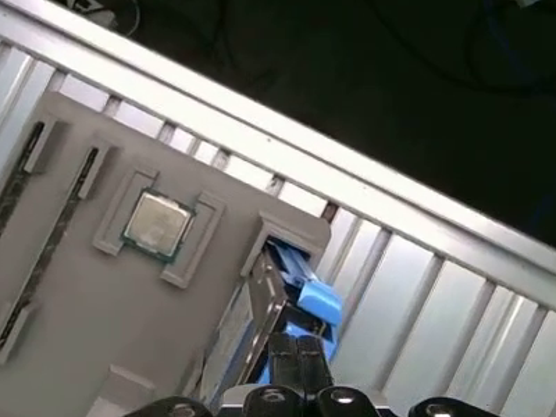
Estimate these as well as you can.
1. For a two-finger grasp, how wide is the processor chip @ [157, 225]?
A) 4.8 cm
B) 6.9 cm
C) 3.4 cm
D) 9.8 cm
C
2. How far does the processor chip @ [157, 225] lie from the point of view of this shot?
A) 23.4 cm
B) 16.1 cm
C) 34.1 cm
C
